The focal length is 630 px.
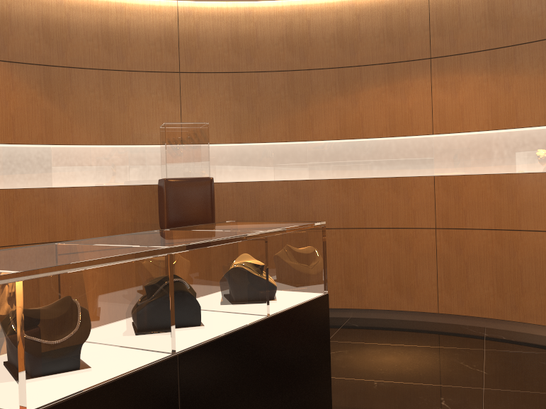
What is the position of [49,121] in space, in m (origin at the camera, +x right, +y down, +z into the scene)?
(-2.10, -0.78, 5.90)

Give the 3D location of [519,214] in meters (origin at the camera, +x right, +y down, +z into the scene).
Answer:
(2.22, 0.09, 5.64)

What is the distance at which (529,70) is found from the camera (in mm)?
5497

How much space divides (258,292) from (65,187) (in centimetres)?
387

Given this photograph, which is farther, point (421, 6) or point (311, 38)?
point (311, 38)

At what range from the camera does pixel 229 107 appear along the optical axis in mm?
6548

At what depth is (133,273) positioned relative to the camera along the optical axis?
2.01 metres

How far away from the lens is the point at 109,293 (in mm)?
1921

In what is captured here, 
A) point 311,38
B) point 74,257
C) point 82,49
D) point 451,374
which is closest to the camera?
point 74,257

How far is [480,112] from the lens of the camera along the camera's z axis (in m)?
5.83

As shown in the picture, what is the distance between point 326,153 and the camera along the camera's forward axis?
6.51 meters

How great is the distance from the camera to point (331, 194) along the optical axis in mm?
6514

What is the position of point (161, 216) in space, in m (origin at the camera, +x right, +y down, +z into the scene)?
(-1.02, 0.11, 5.76)

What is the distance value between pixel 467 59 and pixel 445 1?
2.03 feet

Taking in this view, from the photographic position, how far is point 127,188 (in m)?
6.30

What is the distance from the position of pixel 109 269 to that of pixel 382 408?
2594 mm

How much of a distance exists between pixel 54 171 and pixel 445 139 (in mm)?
3742

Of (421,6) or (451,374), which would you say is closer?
(451,374)

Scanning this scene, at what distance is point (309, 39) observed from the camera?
21.3 ft

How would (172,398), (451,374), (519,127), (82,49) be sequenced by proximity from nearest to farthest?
(172,398), (451,374), (519,127), (82,49)

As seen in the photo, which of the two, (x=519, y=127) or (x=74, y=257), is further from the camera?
(x=519, y=127)

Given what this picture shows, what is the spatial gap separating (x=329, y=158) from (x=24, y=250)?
4.57 metres

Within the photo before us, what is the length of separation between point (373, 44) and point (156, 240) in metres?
4.49
